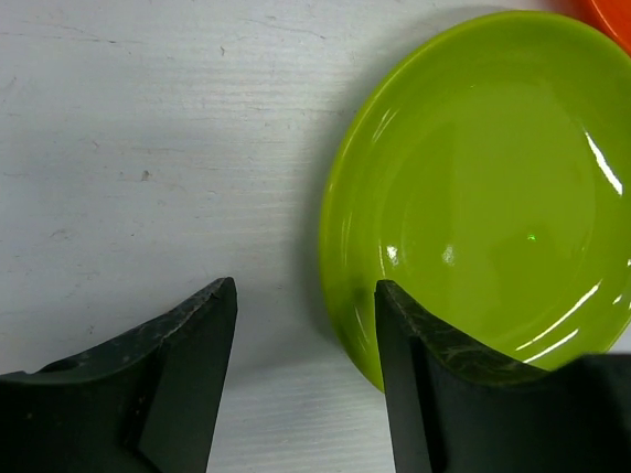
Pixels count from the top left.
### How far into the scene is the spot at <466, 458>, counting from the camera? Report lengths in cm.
6.0

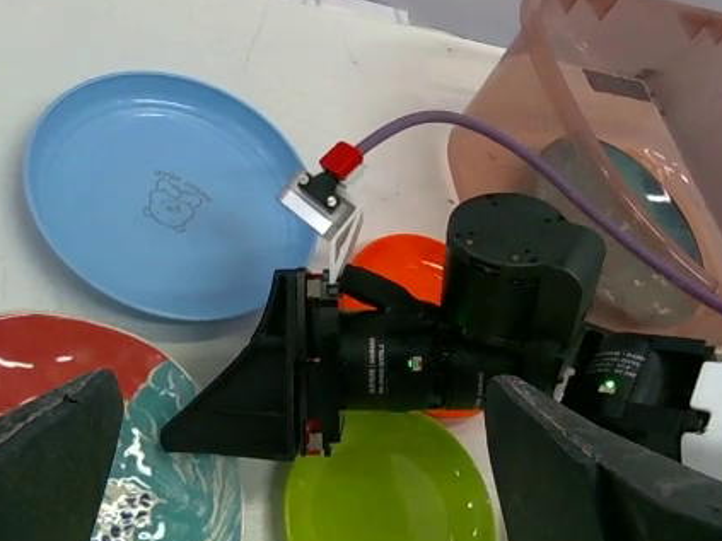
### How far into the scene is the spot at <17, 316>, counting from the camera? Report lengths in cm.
35.7

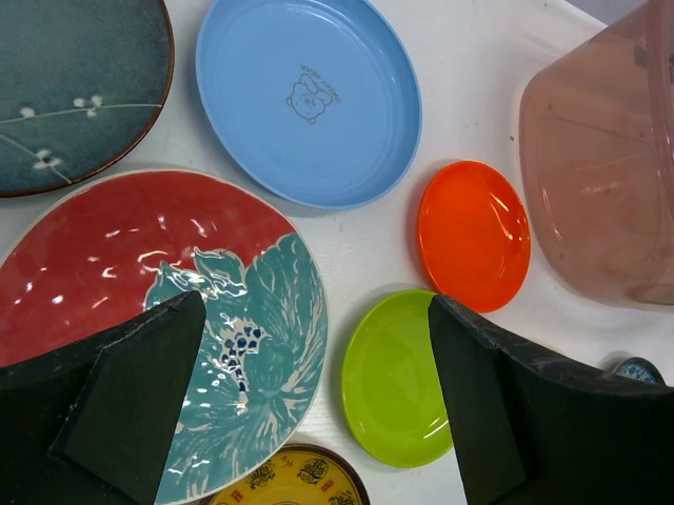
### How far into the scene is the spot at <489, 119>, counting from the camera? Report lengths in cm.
45.4

